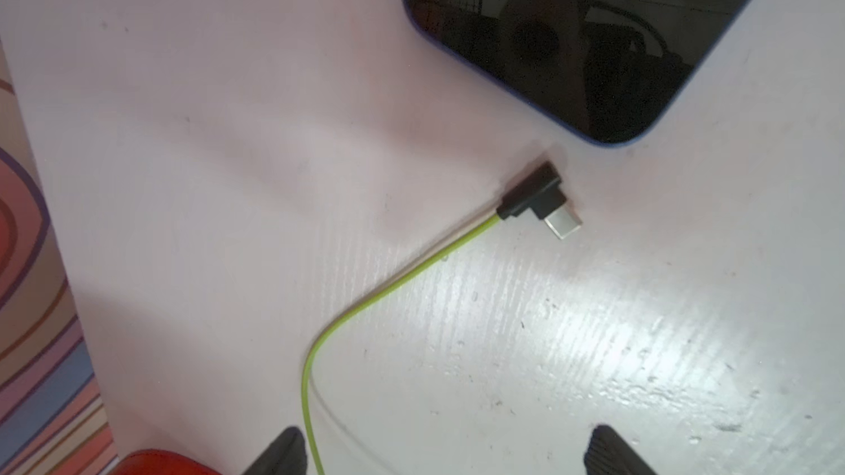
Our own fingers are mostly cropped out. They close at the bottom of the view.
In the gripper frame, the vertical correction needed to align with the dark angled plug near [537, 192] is 50 mm up.
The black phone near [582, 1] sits 105 mm from the gripper's fingertips.
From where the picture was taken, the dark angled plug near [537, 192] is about 107 mm away.
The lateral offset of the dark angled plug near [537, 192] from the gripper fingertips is 27 mm to the right.
